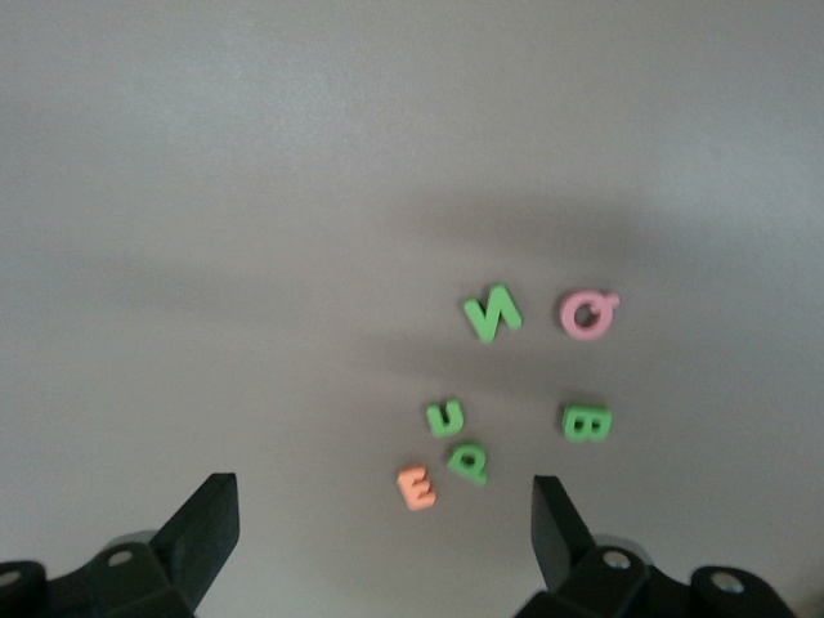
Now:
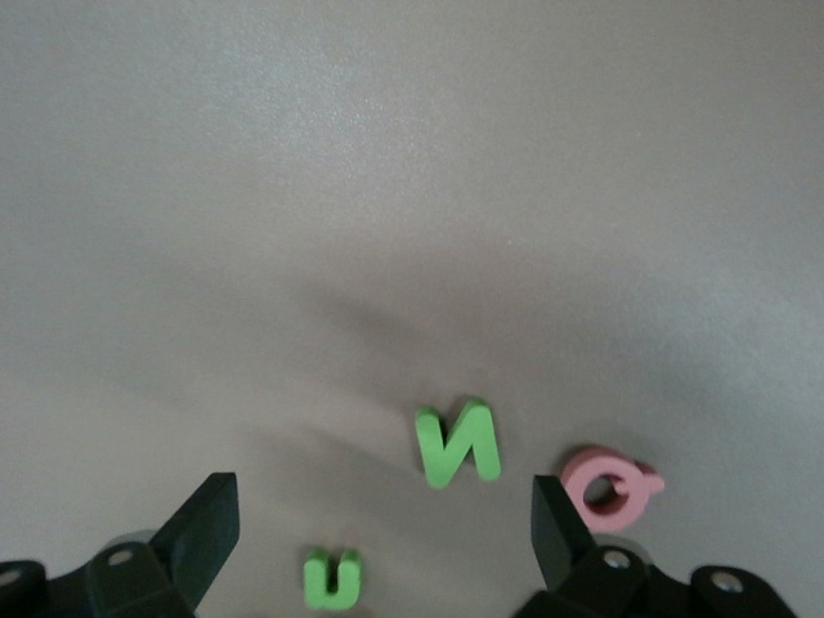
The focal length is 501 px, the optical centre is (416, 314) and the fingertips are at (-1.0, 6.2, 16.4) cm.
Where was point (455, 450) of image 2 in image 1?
[492, 316]
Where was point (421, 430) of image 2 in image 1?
[469, 311]
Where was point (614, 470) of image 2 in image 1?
[587, 298]
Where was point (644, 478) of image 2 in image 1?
[606, 298]
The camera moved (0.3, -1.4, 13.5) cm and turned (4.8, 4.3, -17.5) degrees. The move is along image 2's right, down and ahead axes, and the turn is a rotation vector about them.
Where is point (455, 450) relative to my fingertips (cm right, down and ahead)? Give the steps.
Same point in image 1: (492, 316)
Lens distortion: small
With the camera's turn undone = (492, 316) rotated by (-4.8, -4.3, 17.5) degrees = (444, 374)
Shift in y = 374 − 450 = -76 px
Pixels from centre = 374 − 314 = 60 px
Depth = (focal length × move down − pixels from centre × move ahead) ÷ shift = (501 × (-1.4) − 60 × 13.5) ÷ (-76) = (-701.4 − 810) ÷ (-76) = -1511.4 ÷ (-76) = 19.9 cm
Right of the camera = (x − centre x) × depth ÷ focal length = (455 − 416) × 19.9 ÷ 501 = 1.5 cm
Down from the camera = (y − centre y) × depth ÷ focal length = (450 − 314) × 19.9 ÷ 501 = 5.4 cm
Offset = (right, down, depth) − fingertips = (1.5, 5.4, 19.9) − (-1.0, 6.2, 16.4) = (2.5, -0.8, 3.5) cm
Between the fingers? no
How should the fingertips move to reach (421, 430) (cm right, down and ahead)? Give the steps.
Same point in image 1: (469, 311)
Lens distortion: small
With the camera's turn undone = (469, 311) rotated by (-4.8, -4.3, 17.5) degrees = (424, 363)
Shift in y = 363 − 430 = -67 px
Pixels from centre = 363 − 314 = 49 px
Depth = (focal length × move down − pixels from centre × move ahead) ÷ shift = (501 × (-1.4) − 49 × 13.5) ÷ (-67) = (-701.4 − 661.5) ÷ (-67) = -1362.9 ÷ (-67) = 20.3 cm
Right of the camera = (x − centre x) × depth ÷ focal length = (421 − 416) × 20.3 ÷ 501 = 0.2 cm
Down from the camera = (y − centre y) × depth ÷ focal length = (430 − 314) × 20.3 ÷ 501 = 4.7 cm
Offset = (right, down, depth) − fingertips = (0.2, 4.7, 20.3) − (-1.0, 6.2, 16.4) = (1.2, -1.5, 3.9) cm
Between the fingers? no
